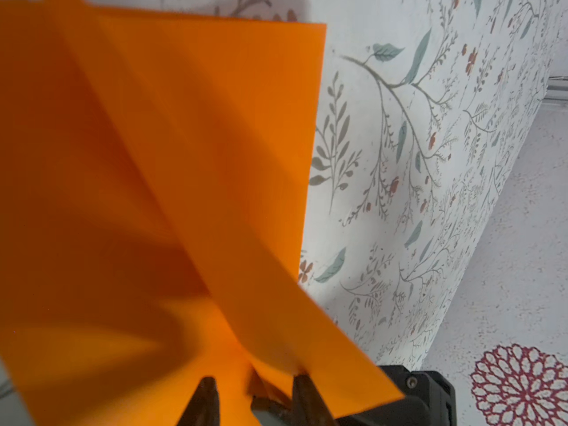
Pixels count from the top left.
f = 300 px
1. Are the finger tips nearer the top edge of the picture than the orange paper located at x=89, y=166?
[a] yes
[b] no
[b] no
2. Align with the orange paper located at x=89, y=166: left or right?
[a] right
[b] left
[b] left
